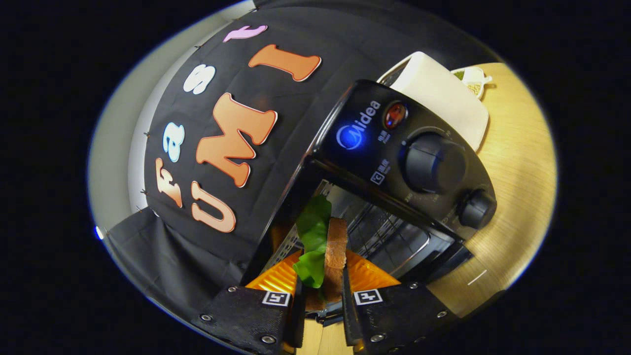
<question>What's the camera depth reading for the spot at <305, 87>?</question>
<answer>About 0.43 m from the camera.</answer>
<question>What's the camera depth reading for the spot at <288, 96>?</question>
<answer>About 0.45 m from the camera.</answer>
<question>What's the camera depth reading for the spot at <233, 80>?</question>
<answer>About 0.43 m from the camera.</answer>
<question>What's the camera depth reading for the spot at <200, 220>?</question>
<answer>About 0.68 m from the camera.</answer>
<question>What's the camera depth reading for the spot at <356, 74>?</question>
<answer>About 0.41 m from the camera.</answer>
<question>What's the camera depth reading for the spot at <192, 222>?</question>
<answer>About 0.68 m from the camera.</answer>
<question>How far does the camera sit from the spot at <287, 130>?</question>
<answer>Somewhere near 0.49 m.</answer>
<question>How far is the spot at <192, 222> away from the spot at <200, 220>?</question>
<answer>Roughly 0.09 m.</answer>
